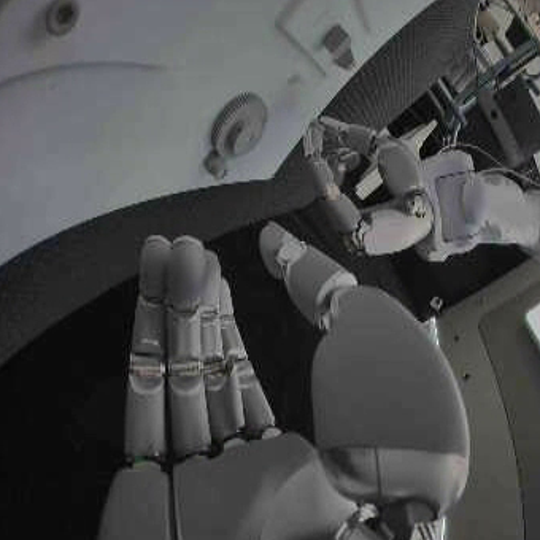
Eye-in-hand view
Point (x=142, y=137) from point (x=245, y=97), distance? Answer in centimetres. Tell me briefly. -> Roughly 9.3 cm.
Quick check: how far is point (x=150, y=156) from point (x=294, y=177)? Answer in centimetres. Tell me briefly. -> Best guess: 34.2 cm.
I need to know which is nearer the camera, point (x=245, y=97) or point (x=150, y=156). Tell me briefly. -> Point (x=150, y=156) sits closer.
If I'm looking through this camera, how far away is point (x=199, y=91)? Answer in centimetres. Tell me briefly. -> The depth is 13.8 cm.
